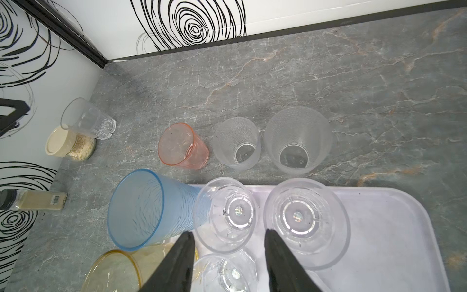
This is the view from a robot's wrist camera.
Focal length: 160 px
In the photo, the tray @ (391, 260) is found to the right of the gripper.
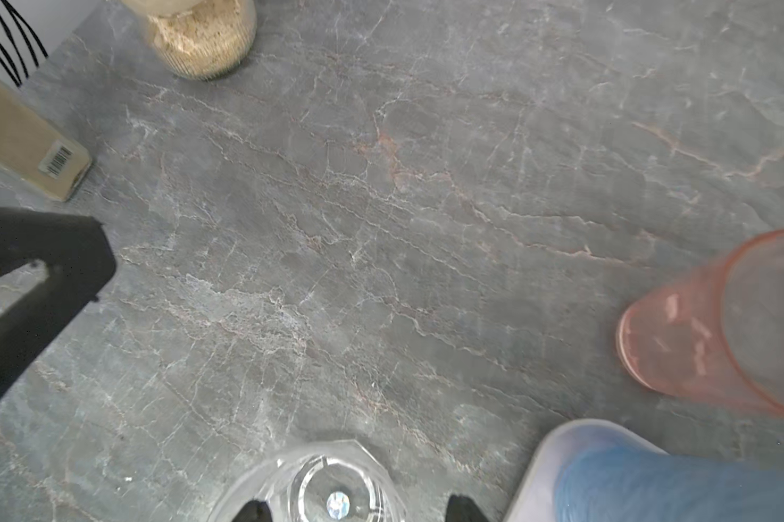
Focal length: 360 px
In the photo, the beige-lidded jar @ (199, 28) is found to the left of the gripper.
